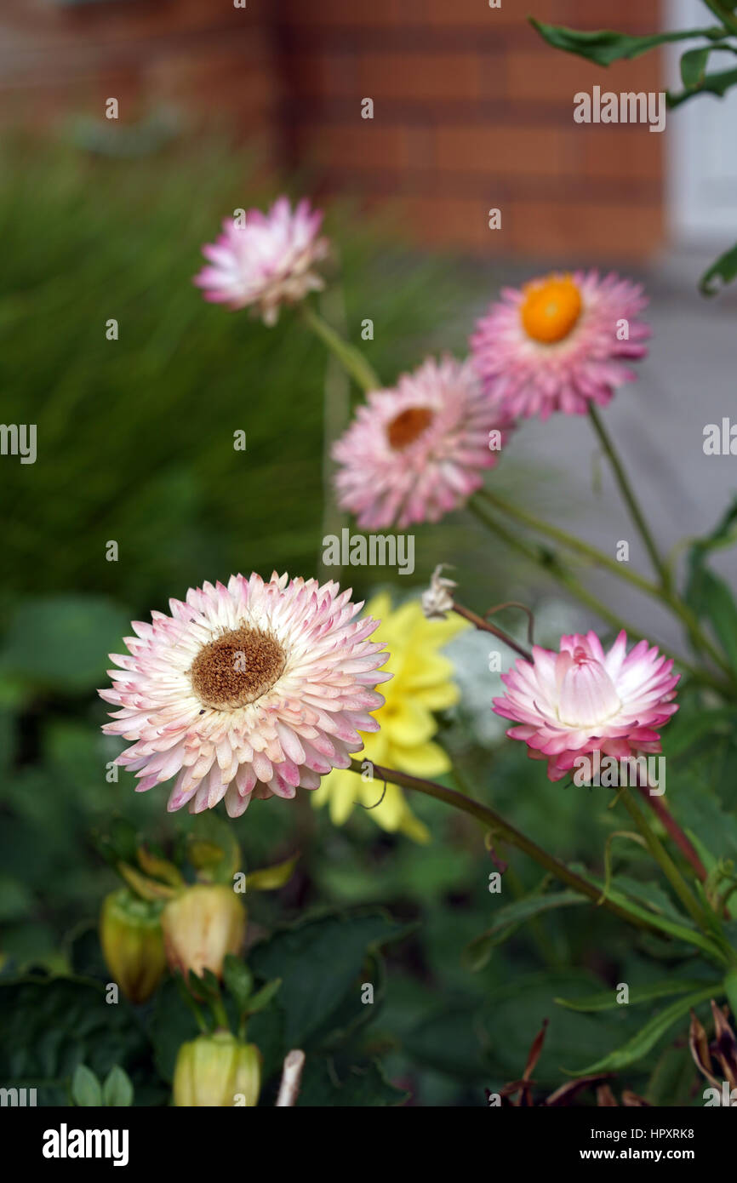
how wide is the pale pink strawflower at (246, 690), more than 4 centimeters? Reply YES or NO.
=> YES
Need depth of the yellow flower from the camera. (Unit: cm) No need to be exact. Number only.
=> 53
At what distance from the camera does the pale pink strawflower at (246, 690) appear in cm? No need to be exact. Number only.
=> 38
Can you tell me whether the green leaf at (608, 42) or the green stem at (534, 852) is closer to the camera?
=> green stem
